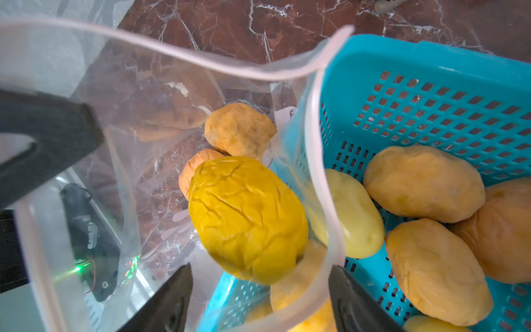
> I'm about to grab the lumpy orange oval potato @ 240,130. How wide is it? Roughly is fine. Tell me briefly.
Looks like 78 mm.
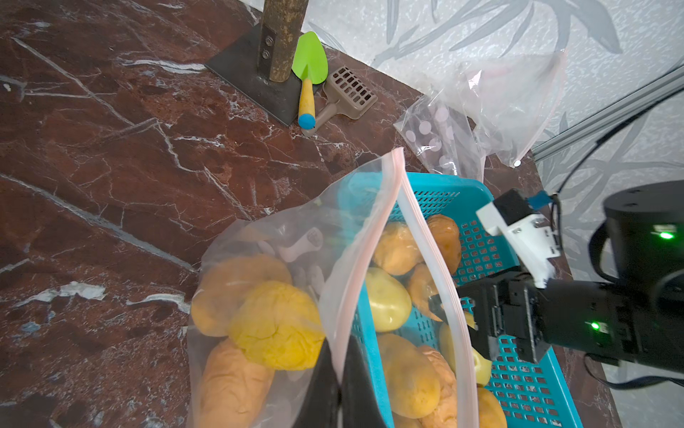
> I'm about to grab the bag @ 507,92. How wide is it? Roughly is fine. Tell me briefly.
Looks like 257 mm.
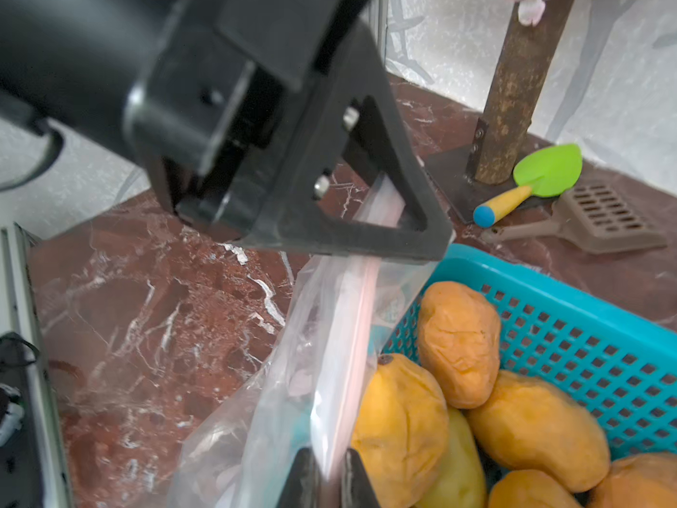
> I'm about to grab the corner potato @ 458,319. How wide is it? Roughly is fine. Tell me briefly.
Looks like 55 mm.
